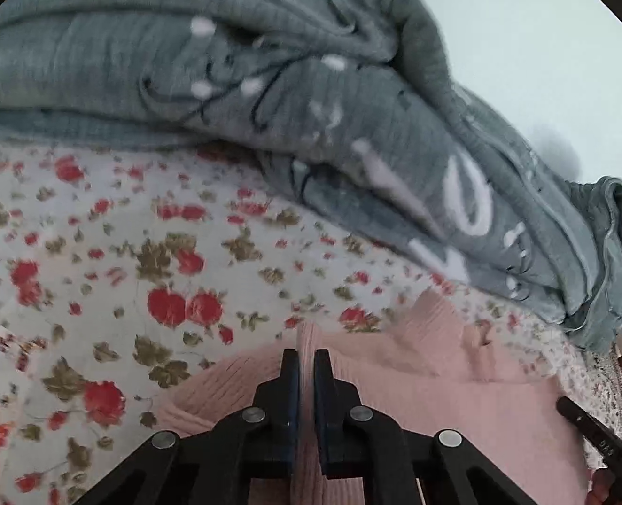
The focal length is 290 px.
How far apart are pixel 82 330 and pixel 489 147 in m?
0.366

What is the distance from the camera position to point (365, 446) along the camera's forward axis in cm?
6.5

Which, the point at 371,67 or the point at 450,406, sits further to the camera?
the point at 371,67

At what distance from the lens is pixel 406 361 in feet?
0.566

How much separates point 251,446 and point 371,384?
0.344ft

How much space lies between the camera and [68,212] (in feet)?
0.462

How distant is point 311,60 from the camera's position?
177mm

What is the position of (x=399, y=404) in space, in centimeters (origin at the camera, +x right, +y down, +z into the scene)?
(5.2, 8.7, 14.6)

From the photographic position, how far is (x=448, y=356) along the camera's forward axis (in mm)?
186

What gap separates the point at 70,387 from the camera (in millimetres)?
80

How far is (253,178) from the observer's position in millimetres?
251

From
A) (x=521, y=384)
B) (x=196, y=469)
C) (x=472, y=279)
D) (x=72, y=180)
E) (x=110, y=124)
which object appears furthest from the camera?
(x=472, y=279)

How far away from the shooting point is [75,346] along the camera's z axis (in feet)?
0.307

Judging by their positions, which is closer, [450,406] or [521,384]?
[450,406]

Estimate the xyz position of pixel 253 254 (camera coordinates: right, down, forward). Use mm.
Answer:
(-38, 1, 191)

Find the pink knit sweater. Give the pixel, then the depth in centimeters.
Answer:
(449, 390), 16.8 centimeters

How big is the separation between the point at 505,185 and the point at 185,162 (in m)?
0.323

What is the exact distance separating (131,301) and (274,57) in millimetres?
184
